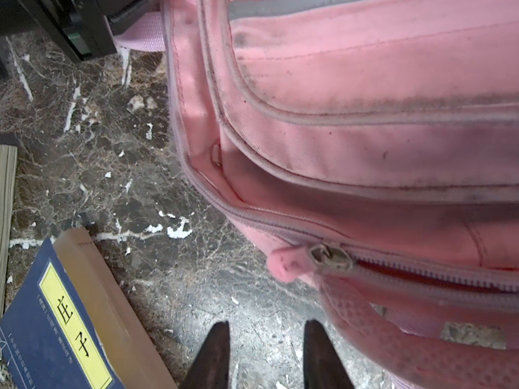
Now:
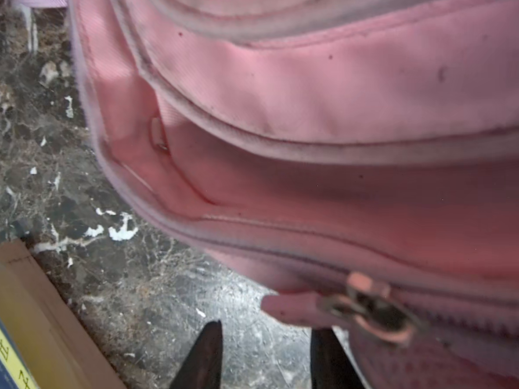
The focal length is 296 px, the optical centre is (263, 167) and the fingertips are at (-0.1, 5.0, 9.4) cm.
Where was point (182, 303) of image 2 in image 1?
[221, 291]
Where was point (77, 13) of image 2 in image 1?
[176, 71]
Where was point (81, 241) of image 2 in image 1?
[141, 235]
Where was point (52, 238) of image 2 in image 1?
[114, 230]
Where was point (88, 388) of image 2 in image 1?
[135, 352]
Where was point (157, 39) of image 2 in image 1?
[231, 102]
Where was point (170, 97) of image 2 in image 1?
[233, 137]
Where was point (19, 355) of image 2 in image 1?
[84, 318]
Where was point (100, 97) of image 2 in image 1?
[186, 127]
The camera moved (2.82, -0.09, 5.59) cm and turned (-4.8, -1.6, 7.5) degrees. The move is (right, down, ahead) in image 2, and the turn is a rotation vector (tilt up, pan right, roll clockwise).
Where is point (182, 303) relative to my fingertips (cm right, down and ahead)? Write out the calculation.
Match in image 1: (221, 291)
Lens distortion: small
Without the rotation = (221, 291) rotated by (4.8, 1.6, -7.5) degrees = (245, 266)
Parallax in x = 245 - 182 = 63 px
Pixels from centre = 245 - 263 = -18 px
Depth = (focal length * move right - pixels from centre * move ahead) / parallax = (296 * 2.82 - (-18) * 5.59) / 63 = (834.72 - (-100.62)) / 63 = 935.34 / 63 = 14.8 cm
Right of the camera ≈ -4.1 cm
Down from the camera ≈ 6.4 cm
Offset = (right, down, depth) - fingertips = (-4.1, 6.4, 14.8) - (-0.1, 5.0, 9.4) = (-4.0, 1.4, 5.4) cm
If I closed now, would that point be between the fingertips? no
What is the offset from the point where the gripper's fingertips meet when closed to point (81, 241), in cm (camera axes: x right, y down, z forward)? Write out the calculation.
Match in image 1: (141, 235)
Lens distortion: small
Without the rotation = (141, 235) rotated by (4.8, 1.6, -7.5) degrees = (161, 223)
Parallax in x = 161 - 81 = 80 px
Pixels from centre = 161 - 263 = -102 px
Depth = (focal length * move right - pixels from centre * move ahead) / parallax = (296 * 2.82 - (-102) * 5.59) / 80 = (834.72 - (-570.18)) / 80 = 1404.9 / 80 = 17.6 cm
Right of the camera ≈ -10.9 cm
Down from the camera ≈ 4.1 cm
Offset = (right, down, depth) - fingertips = (-10.9, 4.1, 17.6) - (-0.1, 5.0, 9.4) = (-10.8, -0.9, 8.2) cm
If I closed now, would that point be between the fingertips? no
